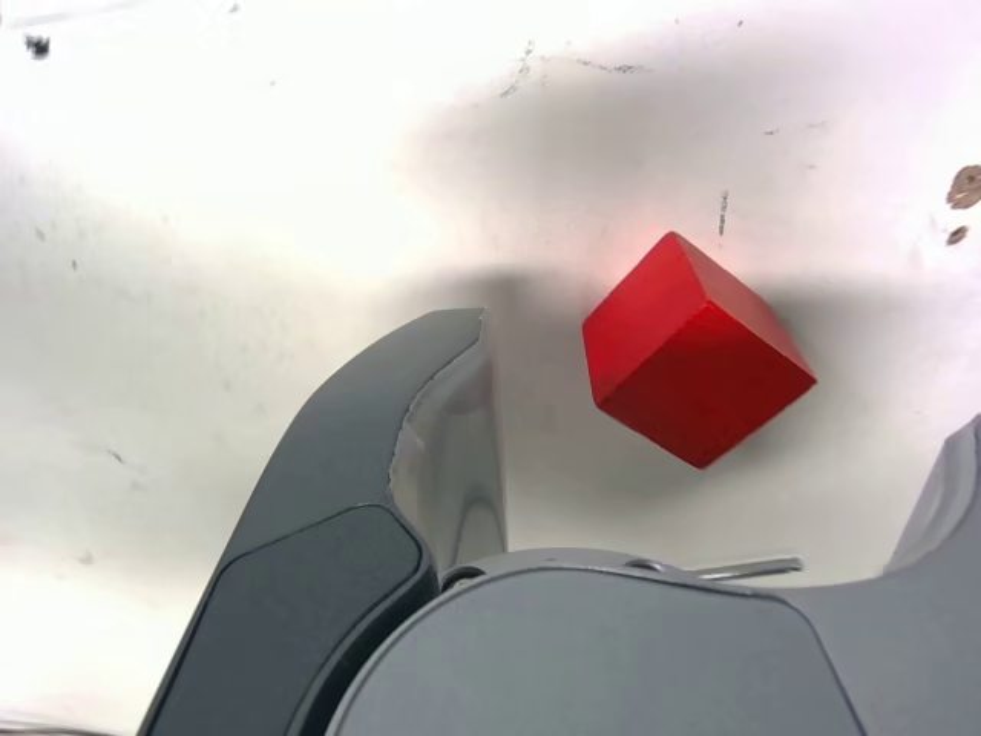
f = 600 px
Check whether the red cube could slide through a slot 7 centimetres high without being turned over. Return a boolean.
True
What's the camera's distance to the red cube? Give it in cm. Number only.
13.2
